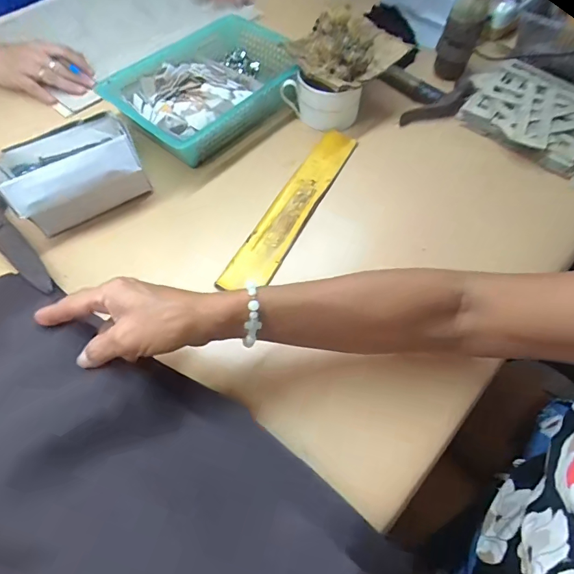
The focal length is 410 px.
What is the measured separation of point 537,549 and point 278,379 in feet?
0.722

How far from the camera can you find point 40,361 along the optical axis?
1.051 ft

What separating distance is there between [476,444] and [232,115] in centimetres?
50.0

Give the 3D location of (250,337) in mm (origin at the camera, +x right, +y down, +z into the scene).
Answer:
(-27, 38, 310)

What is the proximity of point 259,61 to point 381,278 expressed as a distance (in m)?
0.429

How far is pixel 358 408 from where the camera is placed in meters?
0.371

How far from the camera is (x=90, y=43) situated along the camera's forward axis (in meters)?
0.673

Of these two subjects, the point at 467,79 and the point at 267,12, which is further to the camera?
the point at 267,12

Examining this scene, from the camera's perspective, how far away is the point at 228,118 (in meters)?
0.475

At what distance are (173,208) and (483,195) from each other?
0.442 metres

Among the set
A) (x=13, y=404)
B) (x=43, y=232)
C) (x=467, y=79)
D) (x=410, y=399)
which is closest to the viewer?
(x=13, y=404)

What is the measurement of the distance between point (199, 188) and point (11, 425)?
324 mm

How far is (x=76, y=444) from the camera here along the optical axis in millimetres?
292

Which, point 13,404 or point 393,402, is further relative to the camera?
point 393,402

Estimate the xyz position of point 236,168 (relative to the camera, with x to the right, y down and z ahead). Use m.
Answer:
(-0.066, -0.156, 0.528)

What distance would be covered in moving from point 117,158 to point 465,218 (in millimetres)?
503

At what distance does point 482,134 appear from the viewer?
1.691ft

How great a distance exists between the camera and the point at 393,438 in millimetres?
360

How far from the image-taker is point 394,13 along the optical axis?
2.195 feet

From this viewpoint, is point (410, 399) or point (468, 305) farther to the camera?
point (410, 399)

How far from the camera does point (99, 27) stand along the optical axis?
665 mm

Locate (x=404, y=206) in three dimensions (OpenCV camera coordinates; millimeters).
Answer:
(183, -125, 622)

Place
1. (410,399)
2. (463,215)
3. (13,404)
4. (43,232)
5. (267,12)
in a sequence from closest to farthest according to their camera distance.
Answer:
(13,404), (410,399), (43,232), (463,215), (267,12)
